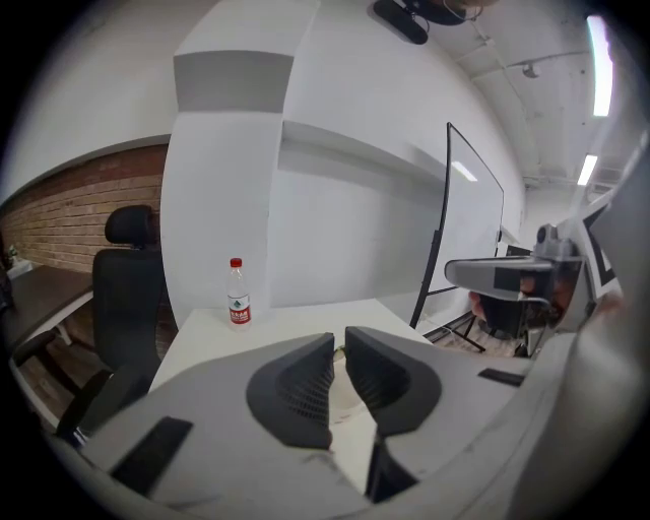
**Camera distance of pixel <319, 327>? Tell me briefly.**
Roughly 472 millimetres.

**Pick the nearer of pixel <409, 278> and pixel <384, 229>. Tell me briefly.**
Looks like pixel <384, 229>.

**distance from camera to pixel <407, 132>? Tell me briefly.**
It's 624 millimetres away.

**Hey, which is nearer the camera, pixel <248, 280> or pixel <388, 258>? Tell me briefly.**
Pixel <248, 280> is in front.

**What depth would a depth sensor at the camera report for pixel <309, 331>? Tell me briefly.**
Maybe 444 millimetres.

